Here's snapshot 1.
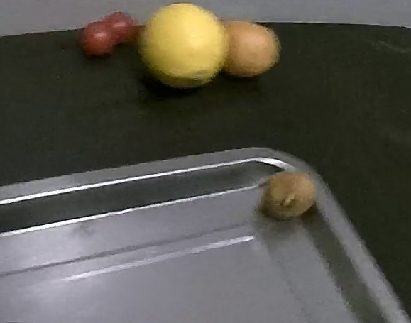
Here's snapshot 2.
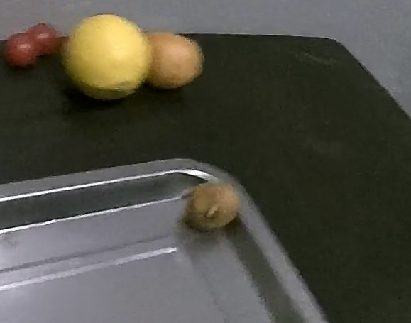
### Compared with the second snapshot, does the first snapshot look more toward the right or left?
left

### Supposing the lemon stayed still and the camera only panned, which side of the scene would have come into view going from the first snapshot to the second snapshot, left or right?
right

